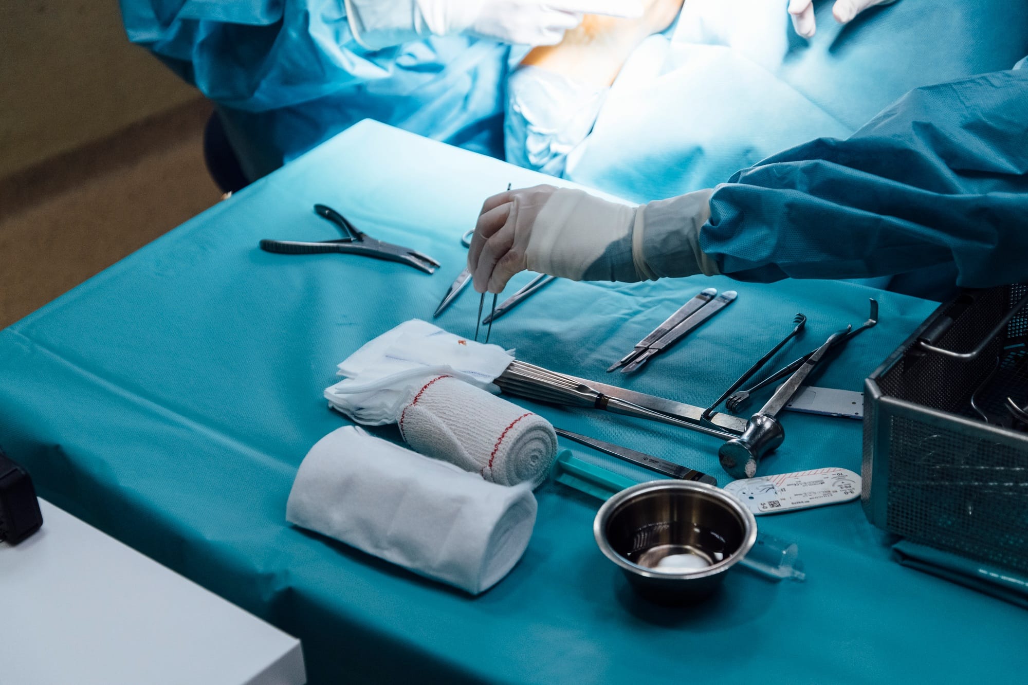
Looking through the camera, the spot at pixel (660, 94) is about 150 cm away.
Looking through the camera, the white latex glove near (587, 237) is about 111 cm away.
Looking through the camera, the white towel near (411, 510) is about 91 cm away.
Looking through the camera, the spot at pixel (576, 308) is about 122 cm away.
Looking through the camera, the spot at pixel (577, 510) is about 97 cm away.
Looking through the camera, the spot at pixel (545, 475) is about 99 cm away.
